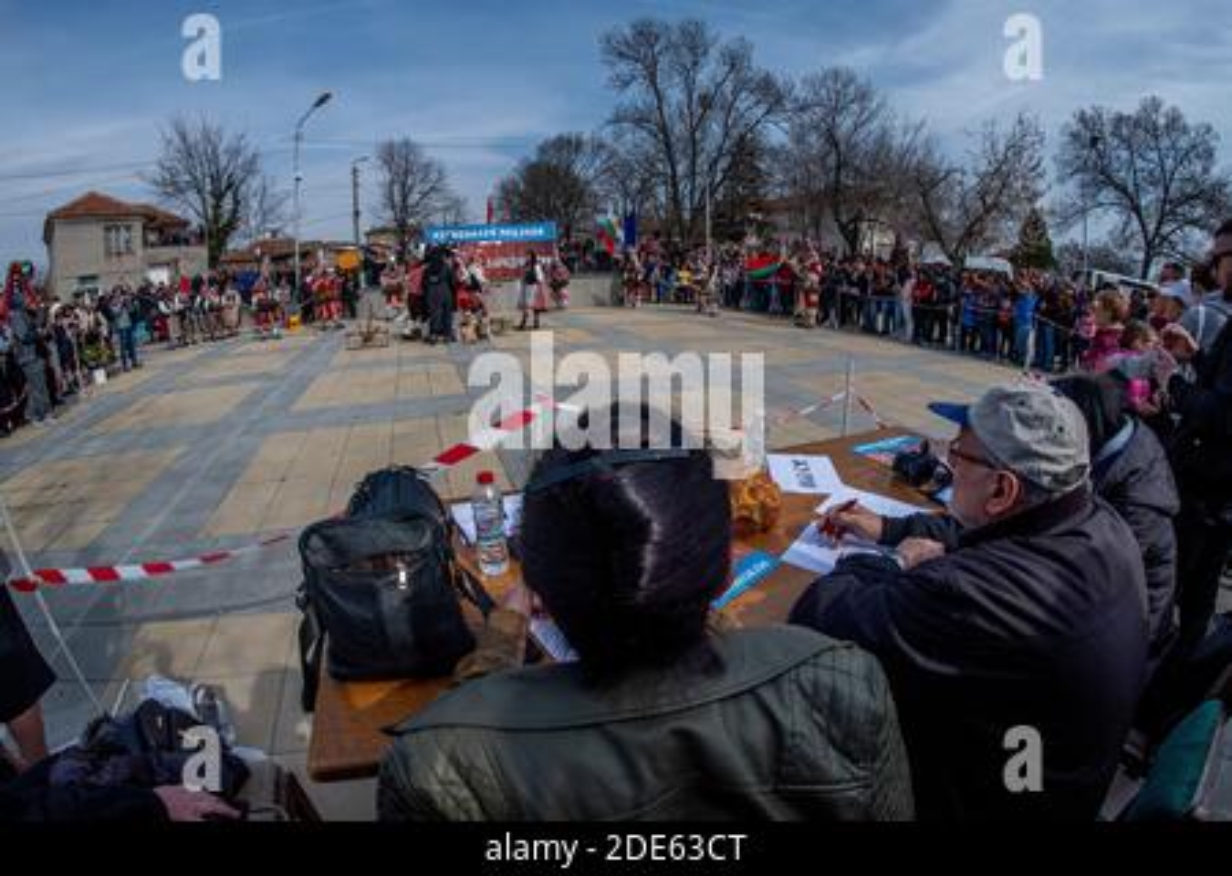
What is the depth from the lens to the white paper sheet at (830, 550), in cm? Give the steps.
Edge pixels: (781, 560), (884, 549)
True size parallel to the image plane ≈ 37.0 cm
Apparent size = √((884 - 781)² + (560 - 549)²) = 104 px
Focal length ≈ 750 px
Distance from the camera = focal length · true size / apparent size = 750 · 37.0 / 104 = 266.8 cm
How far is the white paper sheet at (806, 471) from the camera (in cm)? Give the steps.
Edge pixels: (769, 473), (839, 475)
True size parallel to the image plane ≈ 33.5 cm
Apparent size = √((839 - 769)² + (475 - 473)²) = 70 px
Distance from the camera = focal length · true size / apparent size = 750 · 33.5 / 70 = 358.9 cm
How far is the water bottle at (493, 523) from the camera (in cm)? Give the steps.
Edge pixels: (484, 470), (495, 576)
True size parallel to the image plane ≈ 38.8 cm
Apparent size = √((495 - 484)² + (576 - 470)²) = 107 px
Distance from the camera = focal length · true size / apparent size = 750 · 38.8 / 107 = 272.0 cm
